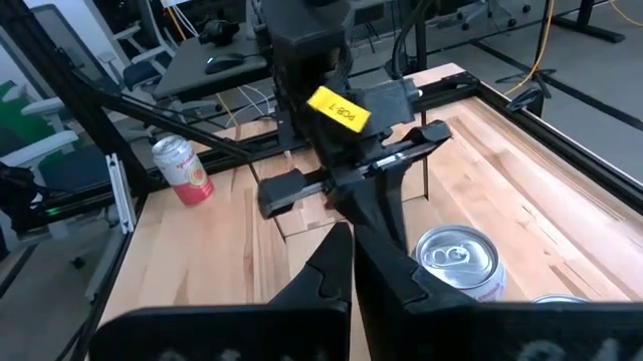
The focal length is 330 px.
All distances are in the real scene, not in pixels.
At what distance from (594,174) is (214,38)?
48.04 inches

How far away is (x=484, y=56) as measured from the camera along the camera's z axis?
2.740 meters

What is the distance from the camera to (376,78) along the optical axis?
2.823 meters

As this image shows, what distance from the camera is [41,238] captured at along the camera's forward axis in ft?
4.297

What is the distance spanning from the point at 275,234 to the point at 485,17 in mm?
3618

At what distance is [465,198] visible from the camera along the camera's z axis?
1.585 feet

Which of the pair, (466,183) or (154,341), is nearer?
(154,341)

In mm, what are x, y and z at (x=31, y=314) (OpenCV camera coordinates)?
(-1488, 675, 1618)

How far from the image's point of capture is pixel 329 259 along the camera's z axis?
76 millimetres

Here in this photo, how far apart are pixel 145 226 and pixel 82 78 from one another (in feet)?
0.889

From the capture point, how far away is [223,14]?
303.5 cm

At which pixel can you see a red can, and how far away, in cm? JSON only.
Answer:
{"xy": [183, 167], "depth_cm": 56.1}

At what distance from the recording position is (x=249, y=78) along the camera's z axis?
39.73 inches

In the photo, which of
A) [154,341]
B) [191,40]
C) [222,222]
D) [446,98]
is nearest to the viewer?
[154,341]

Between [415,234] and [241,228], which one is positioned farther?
[241,228]

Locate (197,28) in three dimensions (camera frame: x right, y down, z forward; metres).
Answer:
(-1.162, -1.351, 2.874)

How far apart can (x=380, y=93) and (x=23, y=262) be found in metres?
2.616

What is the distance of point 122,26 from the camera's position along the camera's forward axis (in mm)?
2962
